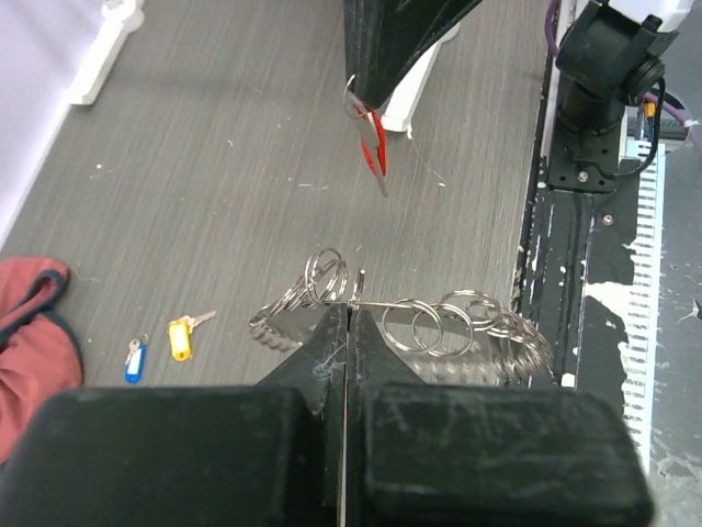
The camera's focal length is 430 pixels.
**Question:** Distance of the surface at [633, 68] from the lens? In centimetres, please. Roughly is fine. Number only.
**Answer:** 37

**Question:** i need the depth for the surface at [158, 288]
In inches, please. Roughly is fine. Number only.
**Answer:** 21

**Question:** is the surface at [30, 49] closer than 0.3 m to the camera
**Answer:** No

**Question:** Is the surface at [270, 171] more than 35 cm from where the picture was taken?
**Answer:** Yes

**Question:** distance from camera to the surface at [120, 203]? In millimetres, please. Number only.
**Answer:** 600

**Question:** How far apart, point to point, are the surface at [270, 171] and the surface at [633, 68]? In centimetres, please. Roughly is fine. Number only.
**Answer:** 41

